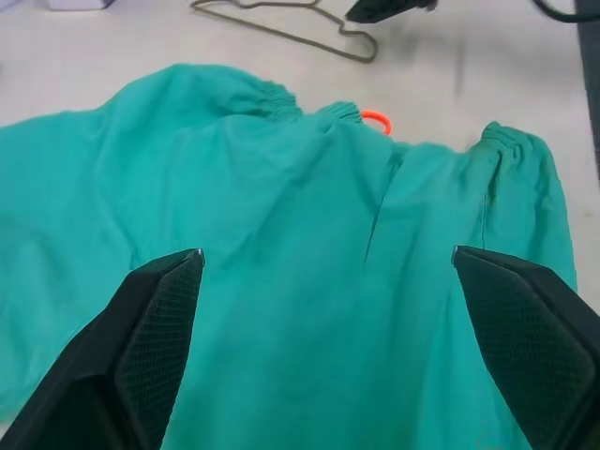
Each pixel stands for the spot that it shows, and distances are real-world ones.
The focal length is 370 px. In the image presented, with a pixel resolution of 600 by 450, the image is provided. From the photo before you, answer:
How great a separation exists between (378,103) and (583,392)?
30.6 centimetres

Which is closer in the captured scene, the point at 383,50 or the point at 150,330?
the point at 150,330

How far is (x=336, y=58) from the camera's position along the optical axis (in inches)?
15.15

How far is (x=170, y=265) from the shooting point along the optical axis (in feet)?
0.28

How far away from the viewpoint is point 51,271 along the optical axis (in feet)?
0.74

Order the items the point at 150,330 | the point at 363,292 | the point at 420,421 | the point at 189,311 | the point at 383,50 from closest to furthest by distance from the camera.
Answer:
1. the point at 150,330
2. the point at 189,311
3. the point at 420,421
4. the point at 363,292
5. the point at 383,50

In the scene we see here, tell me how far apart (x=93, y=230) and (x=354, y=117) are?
0.19 meters

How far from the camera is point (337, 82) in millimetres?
357

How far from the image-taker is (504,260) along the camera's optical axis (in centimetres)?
8.4

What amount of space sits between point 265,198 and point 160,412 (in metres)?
0.17

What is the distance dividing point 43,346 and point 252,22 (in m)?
0.42

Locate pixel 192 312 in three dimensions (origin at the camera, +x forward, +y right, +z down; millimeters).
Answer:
(97, -28, 23)

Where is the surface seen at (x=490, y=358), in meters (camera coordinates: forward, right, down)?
(0.086, 0.044, 0.031)

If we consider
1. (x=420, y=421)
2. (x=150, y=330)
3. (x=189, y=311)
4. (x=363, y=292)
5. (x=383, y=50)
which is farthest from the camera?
(x=383, y=50)

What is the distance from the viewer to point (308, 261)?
218 millimetres

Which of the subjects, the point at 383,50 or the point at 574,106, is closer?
the point at 574,106

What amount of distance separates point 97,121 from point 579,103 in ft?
1.31

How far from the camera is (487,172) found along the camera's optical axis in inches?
8.71

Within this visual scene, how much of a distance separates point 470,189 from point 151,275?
19.5 cm

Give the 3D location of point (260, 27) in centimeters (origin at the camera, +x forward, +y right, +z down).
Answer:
(44.2, -4.9, -24.1)

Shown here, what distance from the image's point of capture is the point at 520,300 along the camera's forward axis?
7.4cm

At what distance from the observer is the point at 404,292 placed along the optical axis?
202 millimetres

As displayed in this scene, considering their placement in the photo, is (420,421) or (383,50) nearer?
(420,421)
